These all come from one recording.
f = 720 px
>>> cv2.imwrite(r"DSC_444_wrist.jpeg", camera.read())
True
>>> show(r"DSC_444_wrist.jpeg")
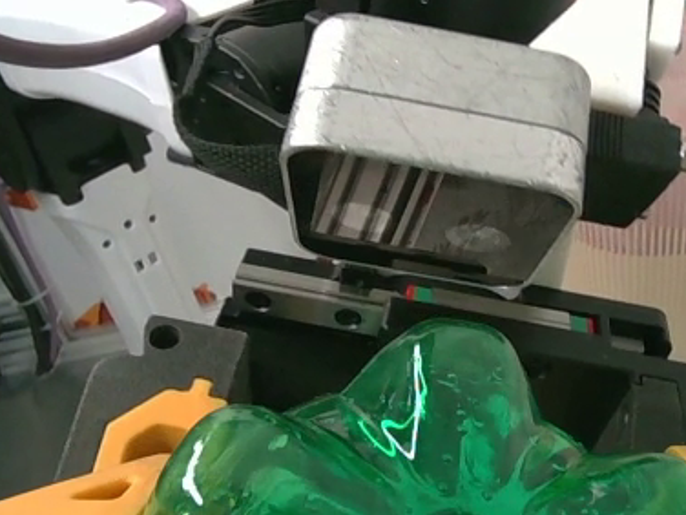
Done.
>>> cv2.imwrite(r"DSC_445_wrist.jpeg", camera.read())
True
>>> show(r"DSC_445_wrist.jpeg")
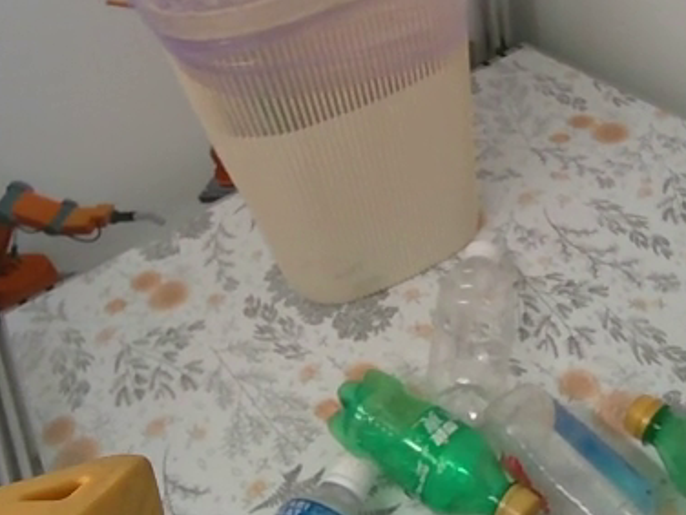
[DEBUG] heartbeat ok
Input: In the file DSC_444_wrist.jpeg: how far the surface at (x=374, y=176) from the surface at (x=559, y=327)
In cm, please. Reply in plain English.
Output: 6.7 cm or so.
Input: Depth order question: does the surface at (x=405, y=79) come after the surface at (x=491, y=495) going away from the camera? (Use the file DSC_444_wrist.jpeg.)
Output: Yes
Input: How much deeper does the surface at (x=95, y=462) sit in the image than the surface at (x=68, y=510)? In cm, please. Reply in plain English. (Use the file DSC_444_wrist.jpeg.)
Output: I'd say 4.8 cm.
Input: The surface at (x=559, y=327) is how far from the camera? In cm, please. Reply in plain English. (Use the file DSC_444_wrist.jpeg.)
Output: Close to 15.0 cm.
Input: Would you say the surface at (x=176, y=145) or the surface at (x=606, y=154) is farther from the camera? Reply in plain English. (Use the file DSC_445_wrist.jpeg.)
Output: Probably the surface at (x=176, y=145).
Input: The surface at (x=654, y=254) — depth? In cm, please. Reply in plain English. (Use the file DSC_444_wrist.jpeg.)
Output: I'd estimate 51.0 cm.
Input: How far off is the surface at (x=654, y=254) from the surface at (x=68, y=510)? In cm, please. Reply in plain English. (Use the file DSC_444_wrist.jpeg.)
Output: Best guess: 50.3 cm.
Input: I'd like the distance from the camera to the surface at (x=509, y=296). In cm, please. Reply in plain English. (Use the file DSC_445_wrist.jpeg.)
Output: Around 61.0 cm.
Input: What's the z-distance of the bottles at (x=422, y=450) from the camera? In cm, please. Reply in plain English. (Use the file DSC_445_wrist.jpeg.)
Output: The camera is 47.2 cm from the bottles at (x=422, y=450).
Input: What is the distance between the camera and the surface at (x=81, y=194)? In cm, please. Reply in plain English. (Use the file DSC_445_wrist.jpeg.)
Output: Roughly 83.8 cm from the viewpoint.
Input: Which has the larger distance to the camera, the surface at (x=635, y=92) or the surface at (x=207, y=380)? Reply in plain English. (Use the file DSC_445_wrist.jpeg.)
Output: The surface at (x=635, y=92) is further.
